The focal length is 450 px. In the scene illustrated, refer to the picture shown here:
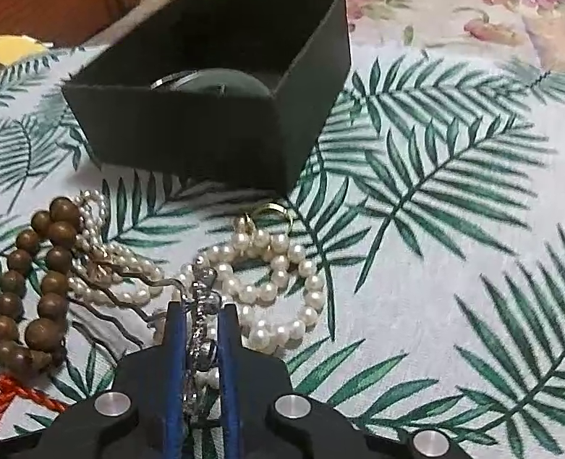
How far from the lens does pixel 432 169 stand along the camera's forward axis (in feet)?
0.706

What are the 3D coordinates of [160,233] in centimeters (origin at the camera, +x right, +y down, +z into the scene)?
(-5.9, 0.2, 20.9)

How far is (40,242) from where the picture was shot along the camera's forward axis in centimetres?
20.8

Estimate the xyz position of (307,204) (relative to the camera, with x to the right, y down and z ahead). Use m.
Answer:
(0.012, -0.012, 0.210)

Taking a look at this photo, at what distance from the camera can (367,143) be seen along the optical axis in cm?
23.4

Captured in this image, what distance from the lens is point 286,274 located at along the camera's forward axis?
17.8 centimetres

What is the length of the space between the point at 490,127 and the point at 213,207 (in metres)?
0.162

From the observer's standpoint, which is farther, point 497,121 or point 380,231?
point 497,121

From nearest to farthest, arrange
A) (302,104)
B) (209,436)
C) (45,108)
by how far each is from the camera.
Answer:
1. (209,436)
2. (302,104)
3. (45,108)

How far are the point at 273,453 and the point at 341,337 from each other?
0.092 metres

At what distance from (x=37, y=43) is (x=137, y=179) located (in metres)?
0.632

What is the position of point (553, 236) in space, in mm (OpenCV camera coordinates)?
(126, 5, 178)

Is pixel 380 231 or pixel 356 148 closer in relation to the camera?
pixel 380 231

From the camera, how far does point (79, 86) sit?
20.8 centimetres

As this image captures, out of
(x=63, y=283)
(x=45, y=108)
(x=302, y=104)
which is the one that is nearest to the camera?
(x=63, y=283)

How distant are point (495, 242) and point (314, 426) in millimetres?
139

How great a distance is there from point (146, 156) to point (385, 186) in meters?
0.127

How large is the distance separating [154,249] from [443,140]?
16.0 cm

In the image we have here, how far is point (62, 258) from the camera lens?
188 millimetres

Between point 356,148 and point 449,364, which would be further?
point 356,148

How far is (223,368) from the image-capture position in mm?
95

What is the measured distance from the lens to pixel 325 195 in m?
0.212

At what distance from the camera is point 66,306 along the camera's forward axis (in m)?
0.173
